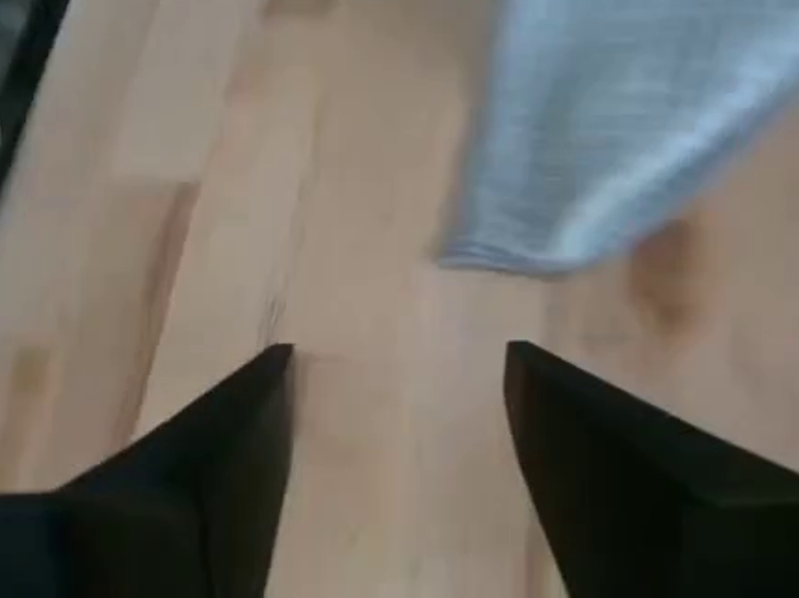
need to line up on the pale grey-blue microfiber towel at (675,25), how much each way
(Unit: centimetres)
9.0 cm right and 6.0 cm up.
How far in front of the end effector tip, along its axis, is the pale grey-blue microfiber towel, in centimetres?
Approximately 10.4 cm.
